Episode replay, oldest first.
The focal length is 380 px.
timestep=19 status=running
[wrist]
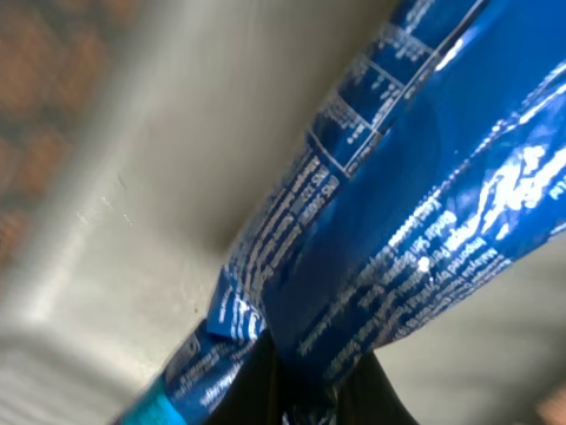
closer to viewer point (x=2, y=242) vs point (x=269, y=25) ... point (x=269, y=25)
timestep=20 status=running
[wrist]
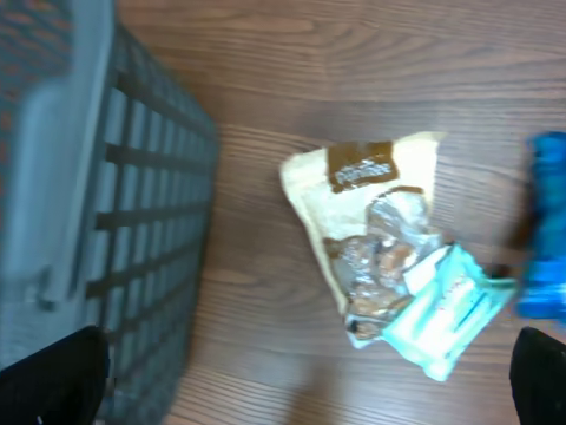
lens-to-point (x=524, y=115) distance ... 14.7 inches
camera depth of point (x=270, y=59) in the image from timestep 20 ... 16.6 inches
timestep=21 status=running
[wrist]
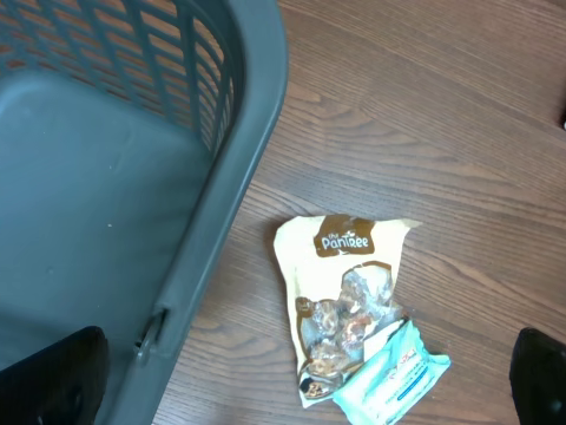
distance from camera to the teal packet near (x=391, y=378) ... 15.9 inches
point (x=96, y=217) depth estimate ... 15.6 inches
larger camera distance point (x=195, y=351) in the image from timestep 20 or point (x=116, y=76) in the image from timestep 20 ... point (x=195, y=351) in the image from timestep 20
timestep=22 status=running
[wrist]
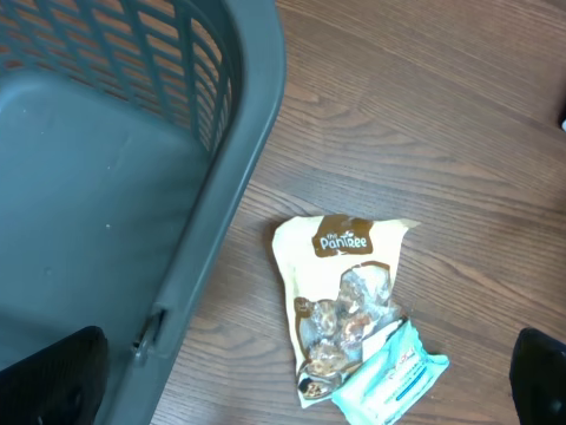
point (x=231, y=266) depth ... 16.9 inches
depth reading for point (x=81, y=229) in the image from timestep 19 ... 6.8 inches
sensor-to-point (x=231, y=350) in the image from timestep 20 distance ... 17.4 inches
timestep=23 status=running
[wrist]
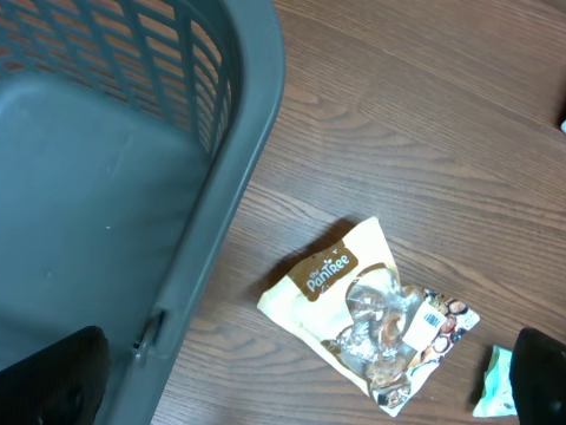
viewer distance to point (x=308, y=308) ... 16.0 inches
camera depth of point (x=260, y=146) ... 6.3 inches
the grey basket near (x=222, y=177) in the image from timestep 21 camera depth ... 6.1 inches
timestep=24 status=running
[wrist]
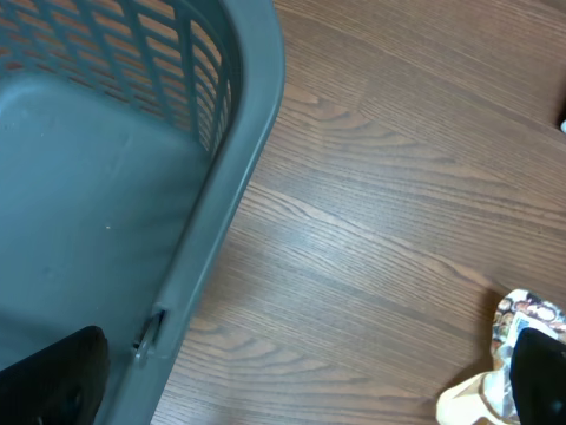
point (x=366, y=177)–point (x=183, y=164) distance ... 8.3 inches
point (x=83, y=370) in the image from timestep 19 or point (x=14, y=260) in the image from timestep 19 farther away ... point (x=83, y=370) in the image from timestep 19
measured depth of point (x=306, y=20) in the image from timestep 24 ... 18.0 inches
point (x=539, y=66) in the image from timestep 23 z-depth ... 19.1 inches
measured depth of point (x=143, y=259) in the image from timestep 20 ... 10.1 inches
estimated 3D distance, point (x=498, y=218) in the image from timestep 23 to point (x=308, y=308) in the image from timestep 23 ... 10.6 inches
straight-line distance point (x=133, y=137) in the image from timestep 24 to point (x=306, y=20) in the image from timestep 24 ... 9.6 inches
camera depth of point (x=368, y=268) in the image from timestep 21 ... 16.2 inches
